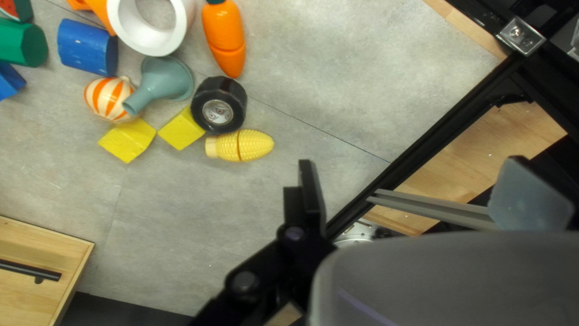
The point at <188, 215> and the toy carrot located at <225, 36> are 31 centimeters apart.
The Euclidean distance from the point at <45, 126> to the grey funnel located at <163, 81> measures 19 centimeters.
Comparing the toy carrot located at <225, 36> with the point at <111, 248>, the object at greater depth is the point at <111, 248>.
The distance of the point at <458, 150> from the point at <111, 248> is about 57 centimeters.
In this image, the depth of the grey funnel located at <163, 81> is roughly 32 centimeters.
Measured point to point, the point at <375, 296> and the point at <16, 123> are 47 centimeters apart.
Comparing the point at <45, 126> with the point at <188, 215>, the object at greater depth is the point at <188, 215>.
